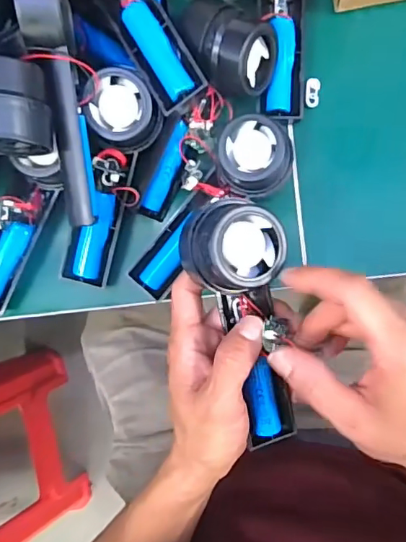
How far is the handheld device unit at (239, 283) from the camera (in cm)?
31.7
